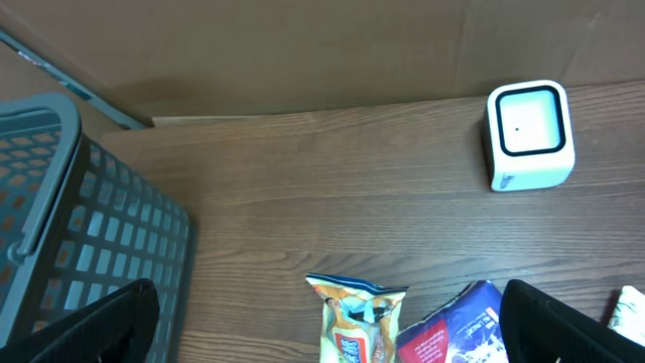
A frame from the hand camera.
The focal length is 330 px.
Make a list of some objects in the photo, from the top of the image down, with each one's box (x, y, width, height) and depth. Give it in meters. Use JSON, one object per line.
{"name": "gray plastic basket", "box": [0, 94, 195, 268], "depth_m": 0.324}
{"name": "orange and white snack packet", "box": [306, 273, 101, 90], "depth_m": 0.364}
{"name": "purple snack packet", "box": [397, 280, 111, 83], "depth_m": 0.350}

